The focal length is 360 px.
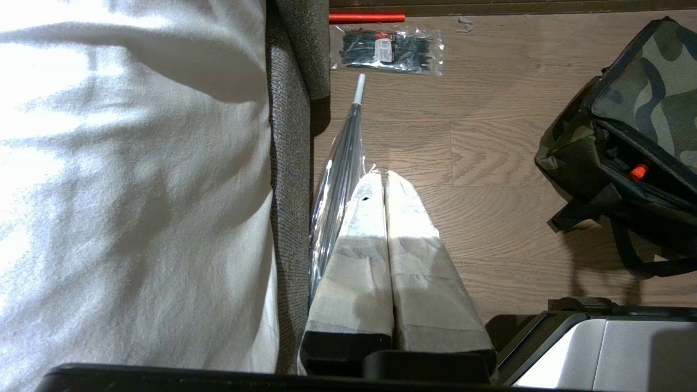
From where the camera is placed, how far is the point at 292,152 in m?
0.418

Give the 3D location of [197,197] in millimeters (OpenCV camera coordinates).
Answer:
(-85, -4, 202)

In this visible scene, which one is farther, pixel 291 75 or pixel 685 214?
pixel 685 214

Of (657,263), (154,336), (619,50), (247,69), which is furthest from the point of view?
(619,50)

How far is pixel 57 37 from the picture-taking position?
127 mm

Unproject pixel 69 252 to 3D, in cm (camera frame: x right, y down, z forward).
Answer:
(-9.7, 1.7, 12.4)

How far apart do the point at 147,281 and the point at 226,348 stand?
9.1 centimetres

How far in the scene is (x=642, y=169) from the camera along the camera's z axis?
1.724 ft

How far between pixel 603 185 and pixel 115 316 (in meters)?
0.645

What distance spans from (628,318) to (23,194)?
1.667 ft

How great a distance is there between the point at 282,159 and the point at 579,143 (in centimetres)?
46.5

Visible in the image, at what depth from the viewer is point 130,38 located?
0.494 feet

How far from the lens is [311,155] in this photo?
0.696 meters

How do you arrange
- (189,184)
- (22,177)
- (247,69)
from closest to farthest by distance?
1. (22,177)
2. (189,184)
3. (247,69)

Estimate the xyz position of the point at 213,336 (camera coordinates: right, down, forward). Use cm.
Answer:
(-7.9, 7.8, 20.8)

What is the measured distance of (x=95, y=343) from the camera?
13.0 cm

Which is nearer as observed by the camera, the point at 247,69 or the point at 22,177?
the point at 22,177

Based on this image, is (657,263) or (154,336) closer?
(154,336)

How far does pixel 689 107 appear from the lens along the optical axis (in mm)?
494

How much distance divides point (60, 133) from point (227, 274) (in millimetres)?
131

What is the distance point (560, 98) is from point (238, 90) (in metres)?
0.677

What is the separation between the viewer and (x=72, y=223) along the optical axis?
12.6 centimetres

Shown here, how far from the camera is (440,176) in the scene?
2.221 ft
